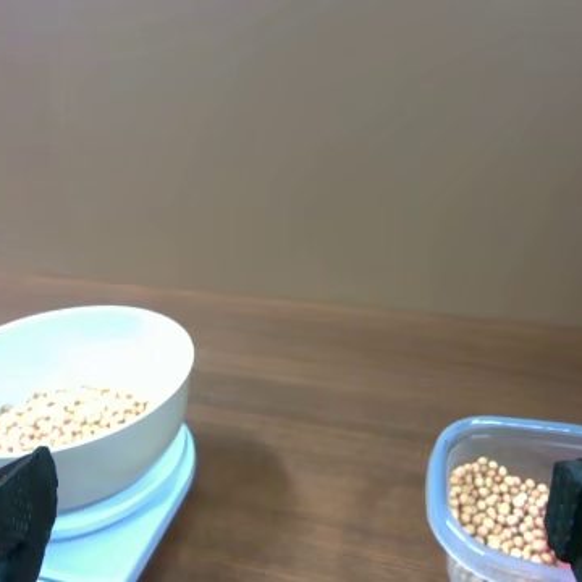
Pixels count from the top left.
[request] Are my fingertips within 200 millimetres of the bowl at (x=107, y=346)? (yes/no)
[reply] no
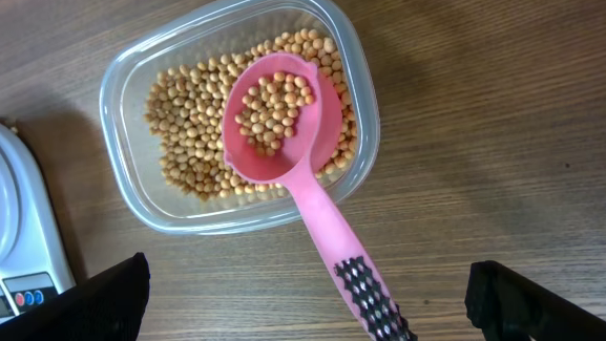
[request] Are my fingertips within 800 millimetres of the white scale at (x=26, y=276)? (yes/no)
[reply] yes
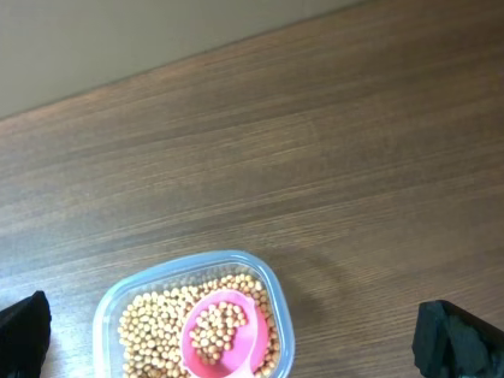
[request] Are my fingertips within 370 millimetres of the pink scoop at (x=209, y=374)? (yes/no)
[reply] yes
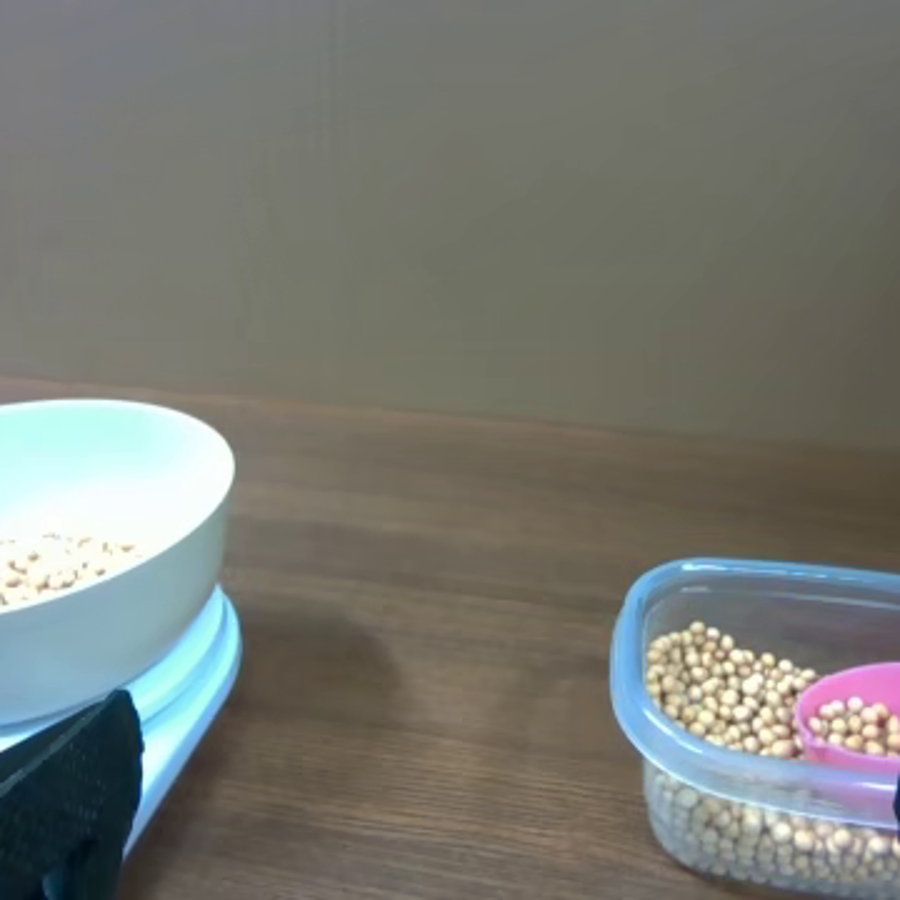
[request] Are my fingertips within 200 millimetres of the bowl at (x=111, y=471)? (yes/no)
[reply] no
